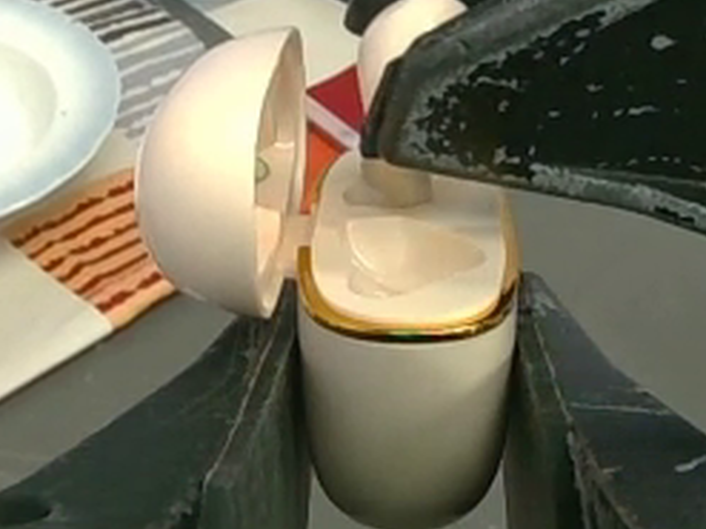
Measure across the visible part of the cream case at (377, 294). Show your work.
True span ≈ 5.0 cm
Edges: (203, 59), (498, 456)
Span in pixels = √((498 - 203)² + (456 - 59)²) = 495 px
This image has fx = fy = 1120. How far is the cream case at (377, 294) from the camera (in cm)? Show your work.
Distance from the camera = focal length × true span / span in pixels = 1120 × 5.0 / 495 = 11.3 cm
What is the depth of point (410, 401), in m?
0.11
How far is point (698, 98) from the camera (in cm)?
11.2
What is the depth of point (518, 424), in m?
0.11
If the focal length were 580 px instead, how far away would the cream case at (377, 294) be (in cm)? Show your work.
Distance from the camera = focal length × true span / span in pixels = 580 × 5.0 / 495 = 5.9 cm
